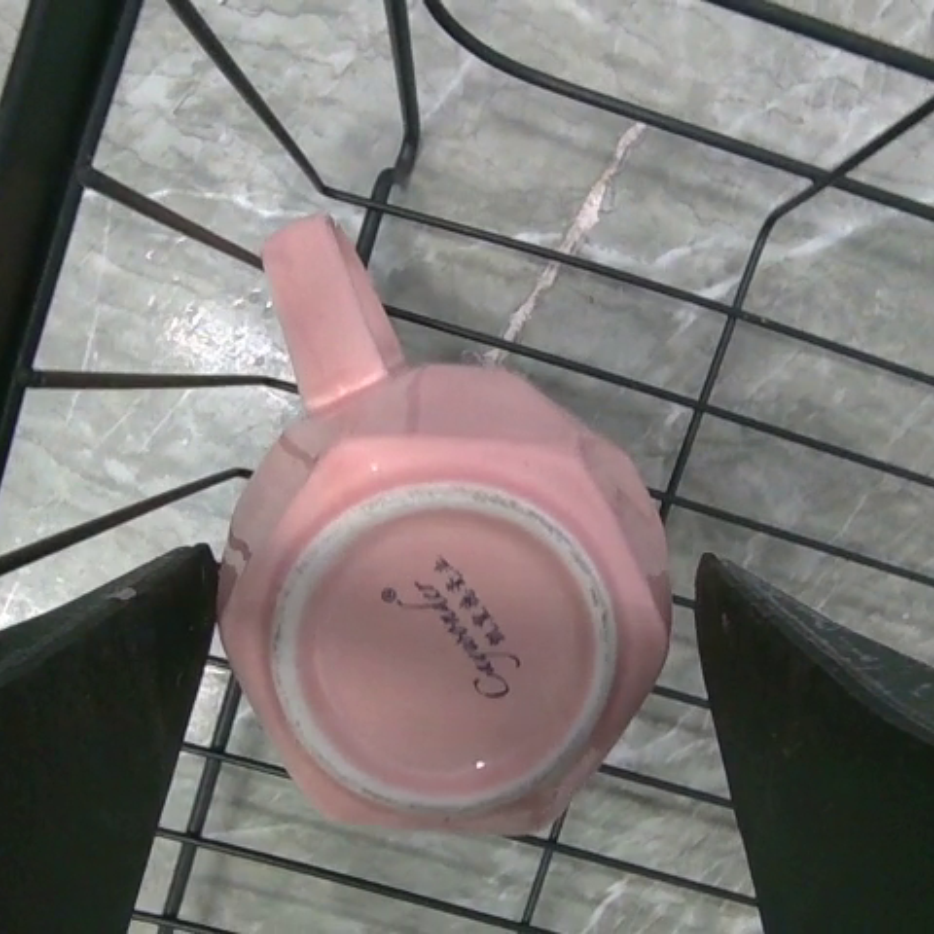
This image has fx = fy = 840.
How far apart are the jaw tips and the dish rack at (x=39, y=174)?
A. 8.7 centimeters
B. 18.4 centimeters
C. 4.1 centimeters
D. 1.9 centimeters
A
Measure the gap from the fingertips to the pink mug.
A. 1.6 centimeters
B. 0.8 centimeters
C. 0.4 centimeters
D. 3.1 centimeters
D
